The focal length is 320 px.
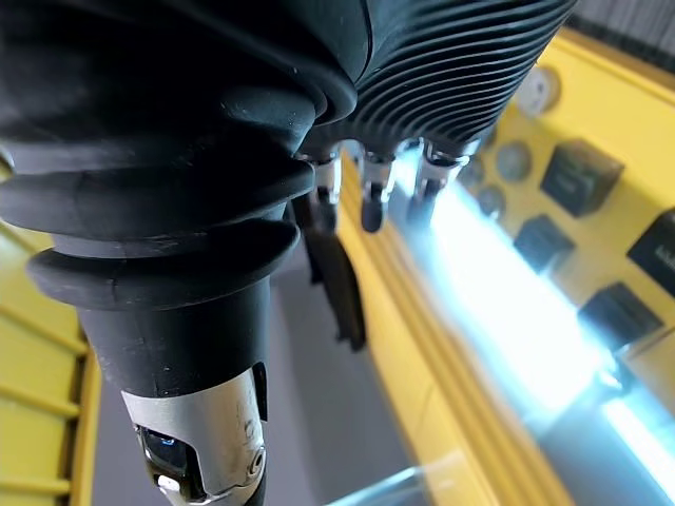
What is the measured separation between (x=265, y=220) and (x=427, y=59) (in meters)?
0.06

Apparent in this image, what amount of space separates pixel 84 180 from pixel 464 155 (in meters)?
0.13

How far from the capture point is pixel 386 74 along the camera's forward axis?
80 millimetres

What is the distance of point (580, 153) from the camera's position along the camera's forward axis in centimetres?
51.8

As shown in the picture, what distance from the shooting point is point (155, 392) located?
0.250 ft

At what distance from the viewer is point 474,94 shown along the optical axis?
0.300 ft

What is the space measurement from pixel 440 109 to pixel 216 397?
0.10 meters

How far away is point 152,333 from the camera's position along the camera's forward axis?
68 millimetres

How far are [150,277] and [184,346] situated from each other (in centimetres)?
2.0

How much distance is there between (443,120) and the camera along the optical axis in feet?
0.33

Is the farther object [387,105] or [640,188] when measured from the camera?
[640,188]

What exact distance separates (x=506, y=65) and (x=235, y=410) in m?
0.12

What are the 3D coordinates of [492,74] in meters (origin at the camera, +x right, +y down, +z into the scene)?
(0.043, -0.051, 0.085)

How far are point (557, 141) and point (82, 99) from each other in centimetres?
68.8

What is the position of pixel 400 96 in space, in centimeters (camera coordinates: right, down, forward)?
(1.9, -4.7, 8.8)

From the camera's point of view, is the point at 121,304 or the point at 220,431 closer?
the point at 121,304

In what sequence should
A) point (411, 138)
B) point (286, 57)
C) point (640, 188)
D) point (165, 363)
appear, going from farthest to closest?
1. point (640, 188)
2. point (411, 138)
3. point (165, 363)
4. point (286, 57)

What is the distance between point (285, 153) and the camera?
0.216ft

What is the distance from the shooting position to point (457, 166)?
0.460 feet

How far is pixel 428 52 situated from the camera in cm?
7.4

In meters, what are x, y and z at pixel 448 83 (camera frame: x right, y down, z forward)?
(0.032, -0.049, 0.085)

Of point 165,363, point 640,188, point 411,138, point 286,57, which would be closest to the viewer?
point 286,57

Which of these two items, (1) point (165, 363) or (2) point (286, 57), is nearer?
(2) point (286, 57)
